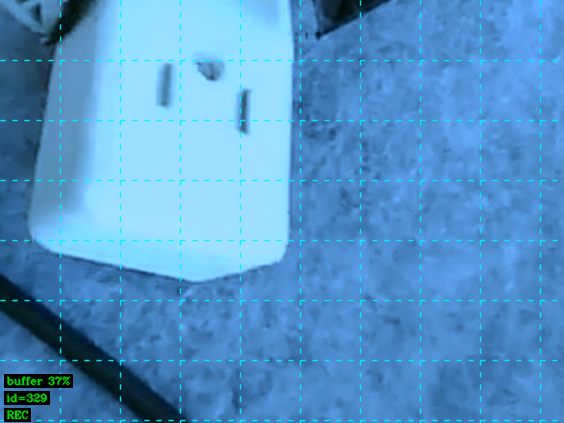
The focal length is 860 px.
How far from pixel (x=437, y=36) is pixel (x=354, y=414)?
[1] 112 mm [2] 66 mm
[2]
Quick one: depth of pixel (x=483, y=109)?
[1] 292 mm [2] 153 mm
[2]
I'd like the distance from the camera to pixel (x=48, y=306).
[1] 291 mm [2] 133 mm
[2]
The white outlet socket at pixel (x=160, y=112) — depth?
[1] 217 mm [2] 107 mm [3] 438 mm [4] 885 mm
[2]
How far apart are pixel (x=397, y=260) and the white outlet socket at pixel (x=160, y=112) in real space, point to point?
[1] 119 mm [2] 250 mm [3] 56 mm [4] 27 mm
[3]
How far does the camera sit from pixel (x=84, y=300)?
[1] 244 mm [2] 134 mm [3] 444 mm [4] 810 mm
[2]
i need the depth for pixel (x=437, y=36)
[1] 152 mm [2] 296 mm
[1]
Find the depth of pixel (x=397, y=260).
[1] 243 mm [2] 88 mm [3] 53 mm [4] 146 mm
[4]
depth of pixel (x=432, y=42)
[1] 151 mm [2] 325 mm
[1]
